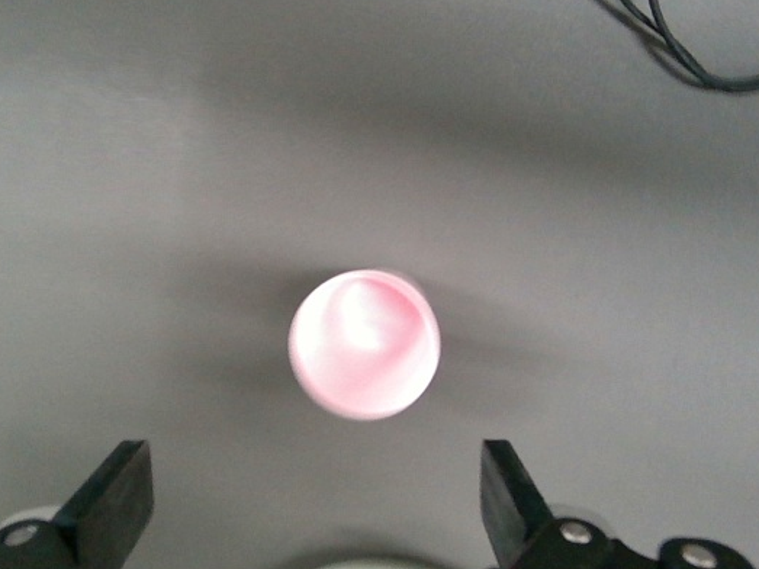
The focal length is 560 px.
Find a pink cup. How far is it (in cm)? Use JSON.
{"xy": [364, 346], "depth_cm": 35.1}
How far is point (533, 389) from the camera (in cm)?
36.2
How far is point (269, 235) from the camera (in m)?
0.38
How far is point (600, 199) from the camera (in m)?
0.34
